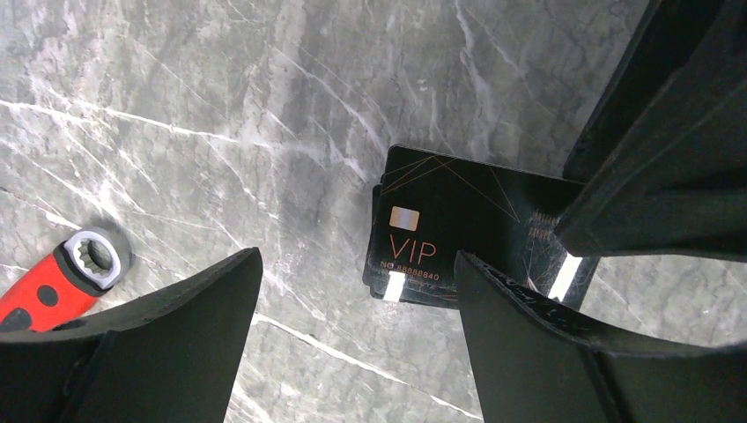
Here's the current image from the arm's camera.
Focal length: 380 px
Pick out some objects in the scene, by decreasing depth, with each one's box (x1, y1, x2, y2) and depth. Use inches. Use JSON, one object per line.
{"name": "red ratchet wrench", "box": [0, 227, 132, 332], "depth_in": 7.7}
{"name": "black VIP card", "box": [363, 145, 598, 308], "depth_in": 6.0}

